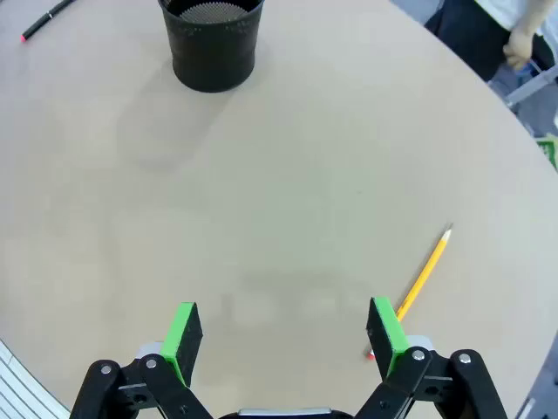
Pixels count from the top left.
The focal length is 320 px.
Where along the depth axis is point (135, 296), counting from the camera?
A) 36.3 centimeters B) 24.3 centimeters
B
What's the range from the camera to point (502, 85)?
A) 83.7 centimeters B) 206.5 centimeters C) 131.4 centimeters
C
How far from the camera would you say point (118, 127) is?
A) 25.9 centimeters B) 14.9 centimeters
A
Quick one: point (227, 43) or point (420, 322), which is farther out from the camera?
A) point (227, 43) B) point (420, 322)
B
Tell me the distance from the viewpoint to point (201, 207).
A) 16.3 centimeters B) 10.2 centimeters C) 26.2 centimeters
C
